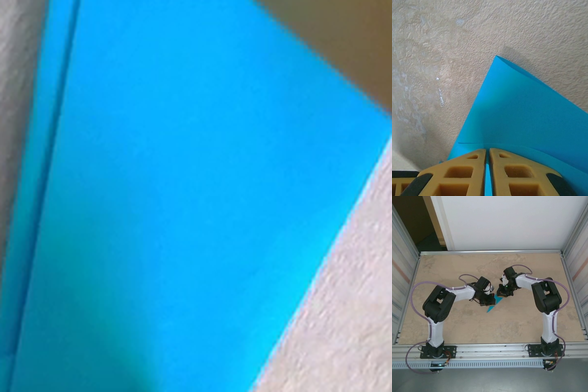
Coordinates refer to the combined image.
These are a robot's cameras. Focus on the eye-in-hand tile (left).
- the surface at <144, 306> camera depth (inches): 3.3
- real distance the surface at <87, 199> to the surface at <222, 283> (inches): 0.9
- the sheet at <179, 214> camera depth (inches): 3.3
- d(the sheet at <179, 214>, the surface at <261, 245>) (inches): 0.6
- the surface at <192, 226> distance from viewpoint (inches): 3.4
